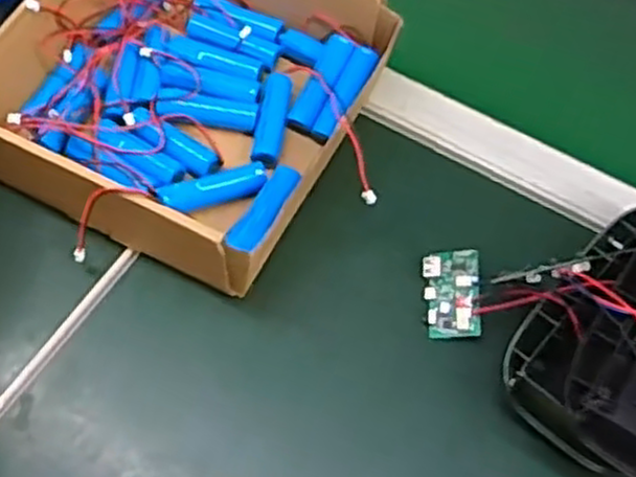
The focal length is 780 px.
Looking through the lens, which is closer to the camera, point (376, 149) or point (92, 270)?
point (92, 270)

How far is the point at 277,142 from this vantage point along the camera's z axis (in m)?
0.499

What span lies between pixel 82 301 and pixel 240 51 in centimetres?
19.8

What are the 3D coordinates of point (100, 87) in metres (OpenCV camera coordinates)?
(-0.143, -0.099, 0.510)

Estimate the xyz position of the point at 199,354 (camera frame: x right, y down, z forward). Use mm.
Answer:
(-69, 67, 446)

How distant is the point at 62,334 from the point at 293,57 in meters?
0.239

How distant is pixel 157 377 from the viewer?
43.7 centimetres

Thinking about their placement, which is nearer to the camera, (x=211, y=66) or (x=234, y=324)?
(x=234, y=324)

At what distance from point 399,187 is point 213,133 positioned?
12.5cm

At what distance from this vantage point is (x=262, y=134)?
1.639 ft

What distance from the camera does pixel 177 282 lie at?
18.50 inches

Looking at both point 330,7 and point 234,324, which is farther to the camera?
point 330,7

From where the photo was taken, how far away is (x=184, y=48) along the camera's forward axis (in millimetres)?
529

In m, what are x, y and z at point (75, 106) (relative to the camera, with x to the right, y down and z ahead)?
(-0.154, -0.084, 0.492)

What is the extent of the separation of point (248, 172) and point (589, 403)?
0.779 ft

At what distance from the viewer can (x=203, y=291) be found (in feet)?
1.537

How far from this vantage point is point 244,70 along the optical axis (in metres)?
0.519

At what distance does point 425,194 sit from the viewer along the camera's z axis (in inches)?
19.97

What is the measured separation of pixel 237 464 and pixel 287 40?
0.287 metres

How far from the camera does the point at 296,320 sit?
459mm

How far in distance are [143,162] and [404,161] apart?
171 mm
